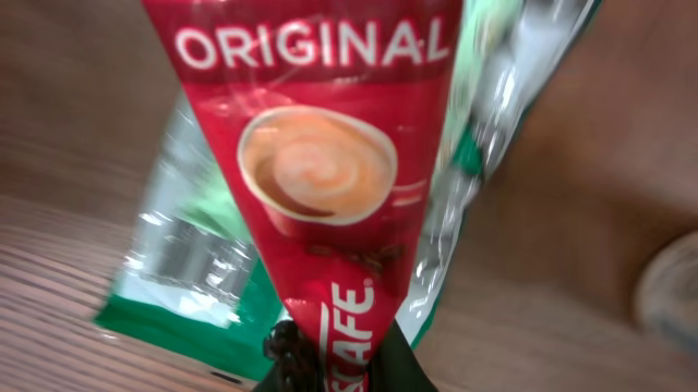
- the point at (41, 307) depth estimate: 169 mm
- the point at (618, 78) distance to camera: 145 mm
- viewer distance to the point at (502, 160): 153 mm
